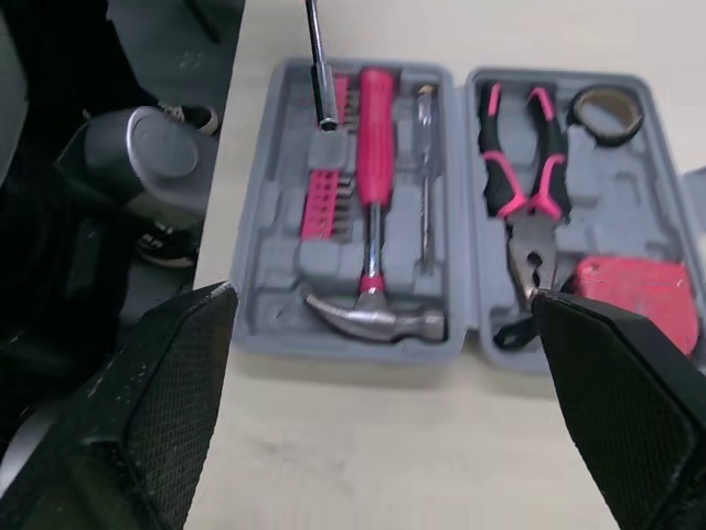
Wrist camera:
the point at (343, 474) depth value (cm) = 20.4
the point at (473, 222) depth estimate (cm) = 23.9
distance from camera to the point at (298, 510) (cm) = 19.8
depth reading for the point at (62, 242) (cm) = 26.2
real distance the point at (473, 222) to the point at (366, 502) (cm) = 15.3
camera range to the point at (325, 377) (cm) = 22.0
